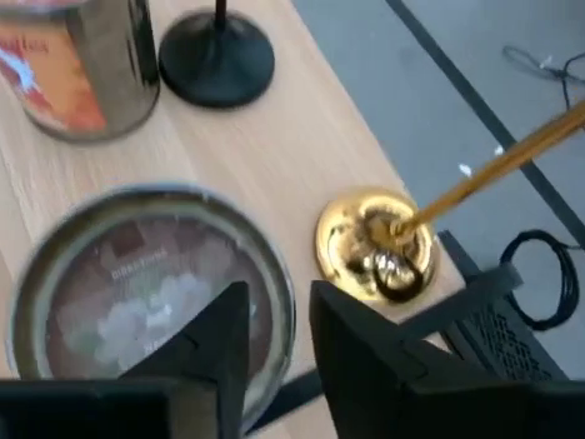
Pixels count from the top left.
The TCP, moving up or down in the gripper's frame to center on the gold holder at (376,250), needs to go 2.5 centimetres down.
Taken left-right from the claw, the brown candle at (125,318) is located 6.4 centimetres to the left.
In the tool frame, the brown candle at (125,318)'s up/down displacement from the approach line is 5.2 centimetres down.
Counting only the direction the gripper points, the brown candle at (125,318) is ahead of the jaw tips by 6.6 centimetres.
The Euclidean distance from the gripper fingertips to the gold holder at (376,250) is 10.6 centimetres.
